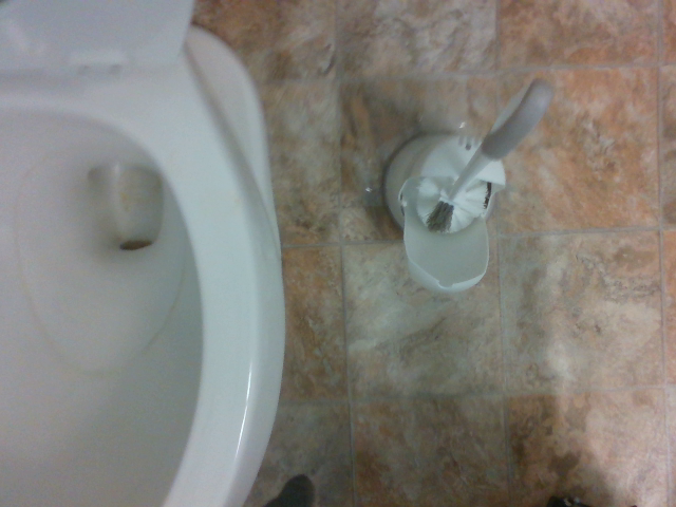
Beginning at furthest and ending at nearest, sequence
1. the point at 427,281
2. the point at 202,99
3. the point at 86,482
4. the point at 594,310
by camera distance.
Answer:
the point at 594,310 > the point at 427,281 > the point at 86,482 > the point at 202,99

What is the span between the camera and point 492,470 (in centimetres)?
79.8

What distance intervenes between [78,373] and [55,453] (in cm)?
7.4

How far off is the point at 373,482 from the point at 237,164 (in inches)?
20.22

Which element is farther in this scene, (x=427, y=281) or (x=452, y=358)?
(x=452, y=358)

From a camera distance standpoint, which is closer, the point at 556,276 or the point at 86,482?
the point at 86,482

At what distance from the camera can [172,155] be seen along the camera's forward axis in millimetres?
436

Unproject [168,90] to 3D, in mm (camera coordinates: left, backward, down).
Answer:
(116, -436, -106)

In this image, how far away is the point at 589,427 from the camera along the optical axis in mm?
793

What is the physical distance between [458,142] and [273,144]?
258 millimetres

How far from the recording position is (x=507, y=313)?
0.793m

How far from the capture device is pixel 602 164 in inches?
30.93

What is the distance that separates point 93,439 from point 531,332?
1.672 ft

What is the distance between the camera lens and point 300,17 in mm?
790

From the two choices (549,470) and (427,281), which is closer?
(427,281)

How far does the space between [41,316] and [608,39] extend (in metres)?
0.705

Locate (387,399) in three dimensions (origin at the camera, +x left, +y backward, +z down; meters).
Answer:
(-0.059, -0.800, 0.191)

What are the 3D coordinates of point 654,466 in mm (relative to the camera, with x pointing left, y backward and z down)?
(-386, -792, 270)

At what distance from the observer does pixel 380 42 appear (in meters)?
0.788

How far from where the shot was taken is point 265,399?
1.481 feet

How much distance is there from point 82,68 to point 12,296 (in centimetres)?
31.1

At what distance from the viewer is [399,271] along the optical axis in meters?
0.797

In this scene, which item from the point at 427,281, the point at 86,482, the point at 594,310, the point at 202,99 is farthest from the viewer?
the point at 594,310
